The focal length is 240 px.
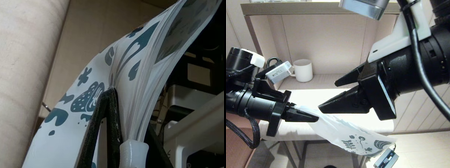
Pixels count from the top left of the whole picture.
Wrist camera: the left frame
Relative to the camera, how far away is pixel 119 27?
1421mm

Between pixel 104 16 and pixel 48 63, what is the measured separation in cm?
119.7

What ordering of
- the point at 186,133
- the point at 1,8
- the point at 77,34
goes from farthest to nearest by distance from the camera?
1. the point at 77,34
2. the point at 186,133
3. the point at 1,8

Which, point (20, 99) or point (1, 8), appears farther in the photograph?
point (1, 8)

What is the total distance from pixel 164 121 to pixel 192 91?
0.295 feet

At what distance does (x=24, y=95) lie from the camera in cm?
23.0

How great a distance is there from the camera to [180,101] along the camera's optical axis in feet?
1.655

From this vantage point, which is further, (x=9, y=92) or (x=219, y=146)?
(x=219, y=146)

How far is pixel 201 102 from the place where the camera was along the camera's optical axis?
51.6cm

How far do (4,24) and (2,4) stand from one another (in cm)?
2.8

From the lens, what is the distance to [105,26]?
138.8 centimetres

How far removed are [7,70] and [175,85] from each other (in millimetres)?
375

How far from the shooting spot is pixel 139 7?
1550 mm

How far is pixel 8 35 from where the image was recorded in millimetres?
248

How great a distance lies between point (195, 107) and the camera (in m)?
0.506

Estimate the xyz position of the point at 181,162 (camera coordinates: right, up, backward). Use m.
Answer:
(0.119, -0.133, -0.410)

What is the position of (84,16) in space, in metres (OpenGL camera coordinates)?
(-0.156, 0.364, -1.358)
